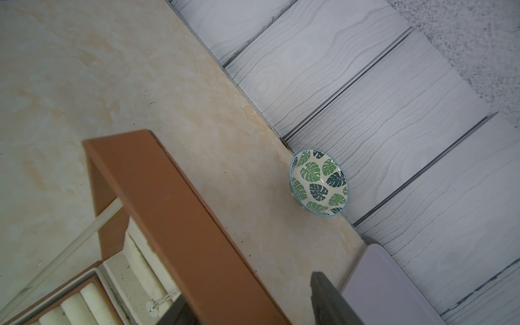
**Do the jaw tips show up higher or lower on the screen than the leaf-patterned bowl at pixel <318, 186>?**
Lower.

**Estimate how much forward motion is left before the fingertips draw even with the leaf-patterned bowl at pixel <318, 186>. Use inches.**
9.7 inches.

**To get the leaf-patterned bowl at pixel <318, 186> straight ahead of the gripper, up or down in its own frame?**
Down.

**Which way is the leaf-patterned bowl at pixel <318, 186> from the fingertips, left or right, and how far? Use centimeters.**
11.8 centimeters right.

